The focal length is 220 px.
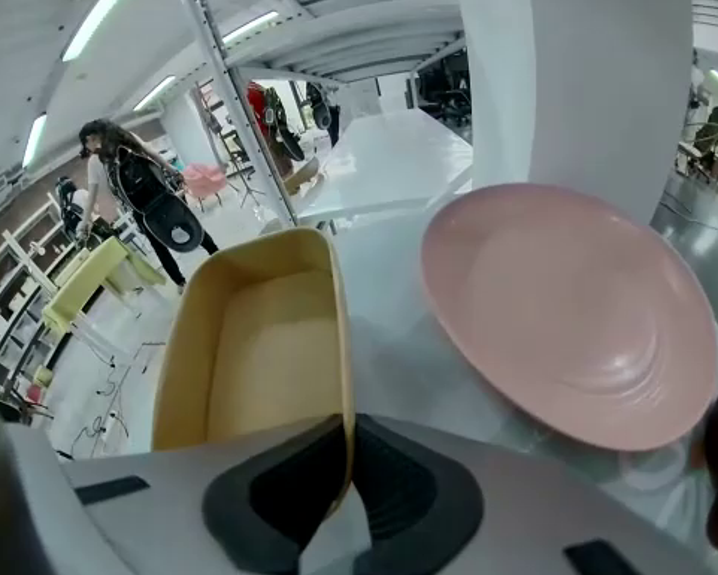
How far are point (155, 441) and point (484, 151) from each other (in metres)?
0.524

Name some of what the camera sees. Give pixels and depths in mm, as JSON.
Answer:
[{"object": "tan container", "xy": [248, 350], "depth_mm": 148}]

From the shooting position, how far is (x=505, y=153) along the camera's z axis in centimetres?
24.7

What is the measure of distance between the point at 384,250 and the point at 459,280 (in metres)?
0.089

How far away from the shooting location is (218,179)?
310.7cm

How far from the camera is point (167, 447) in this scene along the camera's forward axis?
102 mm

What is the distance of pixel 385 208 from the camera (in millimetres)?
594

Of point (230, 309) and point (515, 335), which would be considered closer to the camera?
point (515, 335)

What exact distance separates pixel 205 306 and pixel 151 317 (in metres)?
2.594

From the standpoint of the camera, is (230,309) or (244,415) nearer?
(244,415)

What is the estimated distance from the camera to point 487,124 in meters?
0.279

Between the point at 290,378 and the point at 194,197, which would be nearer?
the point at 290,378

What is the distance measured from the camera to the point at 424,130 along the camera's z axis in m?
1.078

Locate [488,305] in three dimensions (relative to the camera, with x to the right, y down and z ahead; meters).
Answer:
(0.100, 0.013, 0.160)

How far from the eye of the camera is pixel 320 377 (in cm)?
13.7

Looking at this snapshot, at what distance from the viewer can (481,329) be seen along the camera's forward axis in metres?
0.147

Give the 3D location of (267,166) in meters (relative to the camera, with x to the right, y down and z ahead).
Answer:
(-0.212, -0.290, 0.477)

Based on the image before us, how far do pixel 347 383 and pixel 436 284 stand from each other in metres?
0.114
